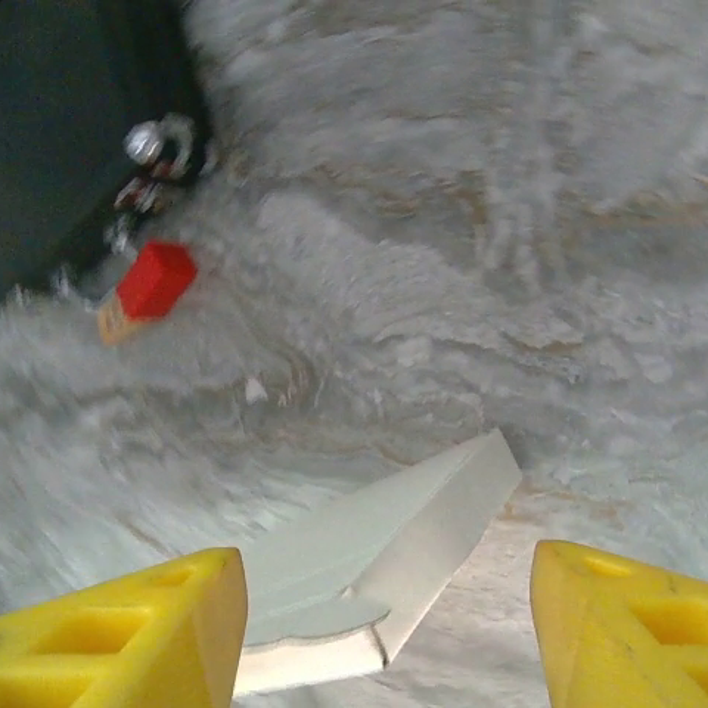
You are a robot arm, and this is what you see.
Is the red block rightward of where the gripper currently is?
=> nope
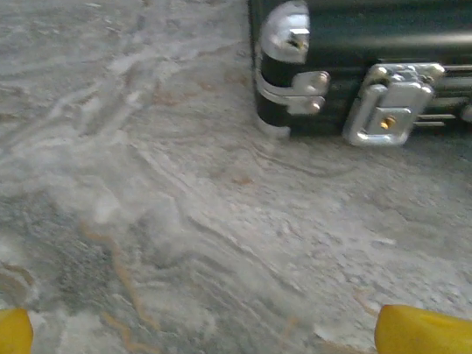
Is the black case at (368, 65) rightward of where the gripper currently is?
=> yep
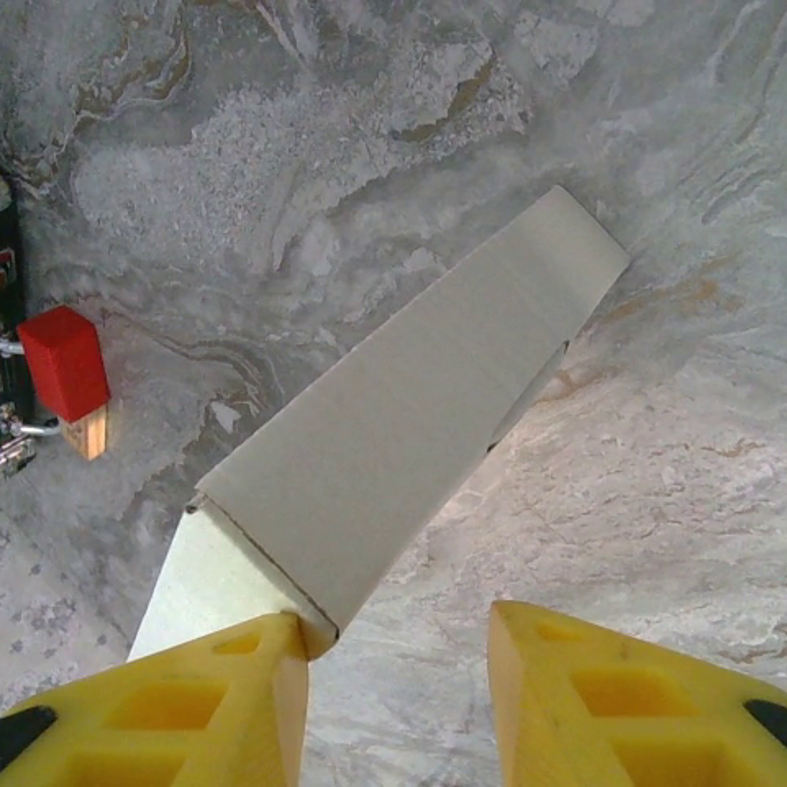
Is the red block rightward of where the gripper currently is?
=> nope
